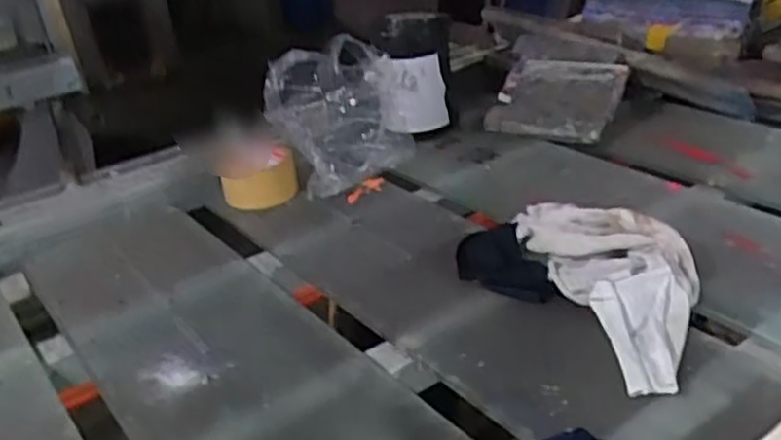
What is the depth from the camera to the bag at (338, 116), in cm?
99.8
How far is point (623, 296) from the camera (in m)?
0.67
